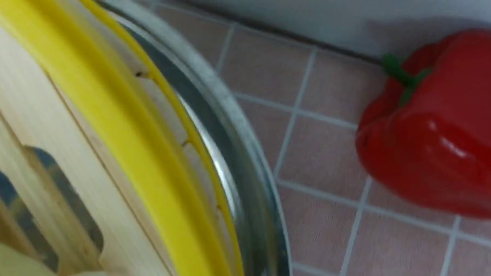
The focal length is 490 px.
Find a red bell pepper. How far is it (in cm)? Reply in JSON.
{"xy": [452, 144], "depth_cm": 19.4}
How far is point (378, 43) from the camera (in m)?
0.253
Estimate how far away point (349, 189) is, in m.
0.256
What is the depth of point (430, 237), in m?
0.249
